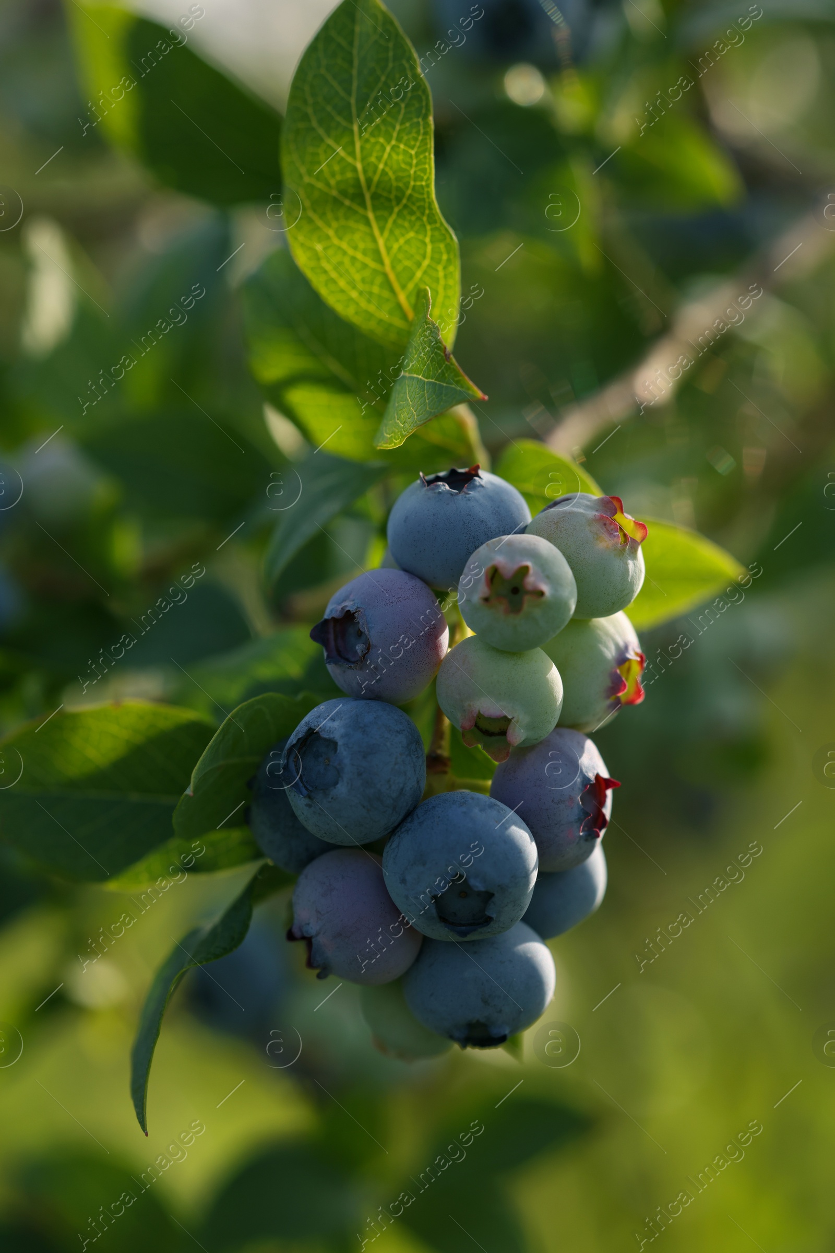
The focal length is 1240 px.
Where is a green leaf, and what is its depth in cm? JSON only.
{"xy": [170, 980], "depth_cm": 12.8}
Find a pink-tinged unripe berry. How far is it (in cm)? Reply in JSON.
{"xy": [559, 795], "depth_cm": 12.4}
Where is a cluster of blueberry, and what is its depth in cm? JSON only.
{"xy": [504, 697], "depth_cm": 11.9}
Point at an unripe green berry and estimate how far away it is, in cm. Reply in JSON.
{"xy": [596, 549], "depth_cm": 12.4}
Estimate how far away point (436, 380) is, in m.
0.121
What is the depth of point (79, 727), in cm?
14.3
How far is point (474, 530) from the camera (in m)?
0.126
